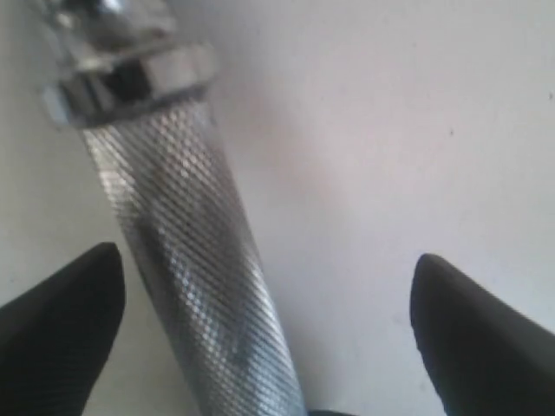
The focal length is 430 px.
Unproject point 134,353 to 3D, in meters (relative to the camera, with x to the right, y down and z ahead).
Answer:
(-0.054, 0.062, 0.164)

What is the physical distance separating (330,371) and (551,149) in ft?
0.420

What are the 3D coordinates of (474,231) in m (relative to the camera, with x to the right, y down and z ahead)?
(0.082, 0.017, 0.178)

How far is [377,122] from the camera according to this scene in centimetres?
16.3

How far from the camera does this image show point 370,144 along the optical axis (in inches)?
6.46

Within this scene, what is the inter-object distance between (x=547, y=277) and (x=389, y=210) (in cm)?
8.0

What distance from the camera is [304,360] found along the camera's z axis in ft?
0.583

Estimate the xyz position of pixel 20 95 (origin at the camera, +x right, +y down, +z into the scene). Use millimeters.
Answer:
(-83, -31, 139)

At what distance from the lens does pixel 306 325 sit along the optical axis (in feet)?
0.574

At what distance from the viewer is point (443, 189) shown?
17.2cm

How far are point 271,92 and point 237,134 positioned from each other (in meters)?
0.020

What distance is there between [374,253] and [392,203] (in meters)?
0.022

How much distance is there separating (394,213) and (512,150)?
0.176 ft

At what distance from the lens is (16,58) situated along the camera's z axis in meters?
0.137

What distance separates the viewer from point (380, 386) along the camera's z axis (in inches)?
7.31

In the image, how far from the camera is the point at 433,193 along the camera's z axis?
17.2 cm

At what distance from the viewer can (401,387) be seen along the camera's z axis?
7.38 inches

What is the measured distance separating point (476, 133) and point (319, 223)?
7.1 centimetres
